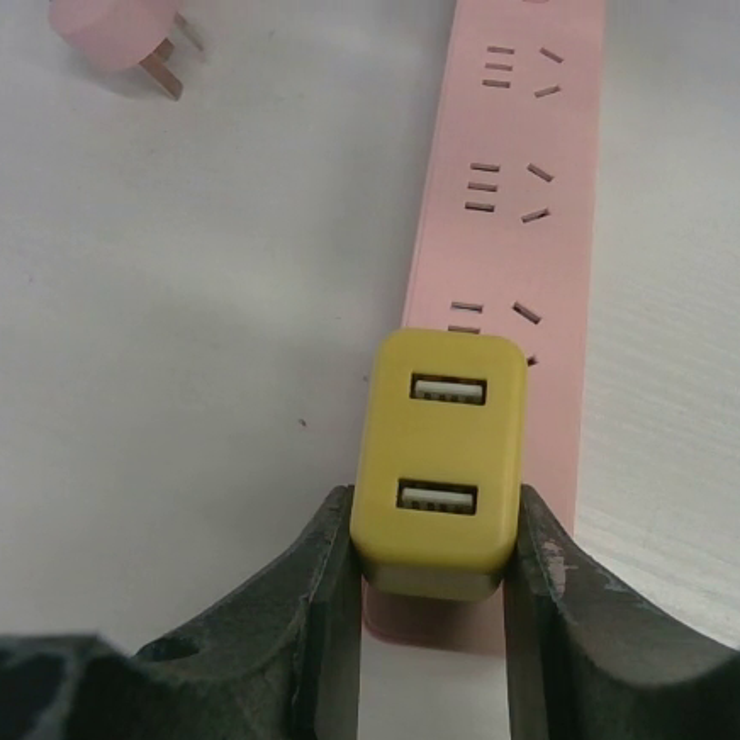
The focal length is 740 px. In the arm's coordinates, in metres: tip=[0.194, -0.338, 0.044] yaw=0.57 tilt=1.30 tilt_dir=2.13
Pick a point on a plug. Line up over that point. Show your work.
Plug: pixel (438, 459)
Where the gripper would land: (438, 501)
Error right in the image: about -0.001 m
Error up in the image: about -0.004 m
Image right, in the arm's axes = (cos(yaw), sin(yaw)) = (cos(0.57), sin(0.57)) = (0.842, 0.540)
Image up, in the arm's axes = (-sin(yaw), cos(yaw)) = (-0.540, 0.842)
Move = error right * image right + error up * image up = -0.001 * (0.842, 0.540) + (-0.004) * (-0.540, 0.842) = (0.001, -0.004) m
Goal = tip + move = (0.194, -0.338) + (0.001, -0.004) = (0.195, -0.342) m
Distance to move = sqrt(0.001^2 + (-0.004)^2) = 0.004 m
Lined up before moving (within 0.02 m)? 0.004 < 0.02, so yes
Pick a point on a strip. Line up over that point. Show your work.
Strip: pixel (530, 187)
Where the gripper would land: (438, 501)
Error right in the image: about 0.023 m
Error up in the image: about 0.085 m
Image right, in the arm's axes = (cos(yaw), sin(yaw)) = (cos(0.57), sin(0.57)) = (0.842, 0.540)
Image up, in the arm's axes = (-sin(yaw), cos(yaw)) = (-0.540, 0.842)
Move = error right * image right + error up * image up = 0.023 * (0.842, 0.540) + 0.085 * (-0.540, 0.842) = (-0.027, 0.084) m
Goal = tip + move = (0.194, -0.338) + (-0.027, 0.084) = (0.167, -0.254) m
Distance to move = sqrt((-0.027)^2 + 0.084^2) = 0.088 m
Lined up before moving (within 0.02 m)? 0.088 >= 0.02, so no
